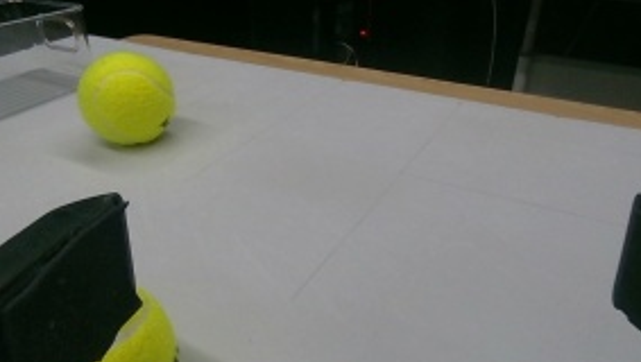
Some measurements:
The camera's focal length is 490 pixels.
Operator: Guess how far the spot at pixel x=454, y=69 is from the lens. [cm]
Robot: ~170 cm
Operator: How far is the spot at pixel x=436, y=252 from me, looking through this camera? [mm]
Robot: ~257 mm
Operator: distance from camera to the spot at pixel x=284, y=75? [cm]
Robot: ~50 cm
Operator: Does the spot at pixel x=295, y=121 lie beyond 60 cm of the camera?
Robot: No
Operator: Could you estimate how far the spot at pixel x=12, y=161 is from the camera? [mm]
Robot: ~345 mm
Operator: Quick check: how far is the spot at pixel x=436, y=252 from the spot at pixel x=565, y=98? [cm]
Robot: ~151 cm
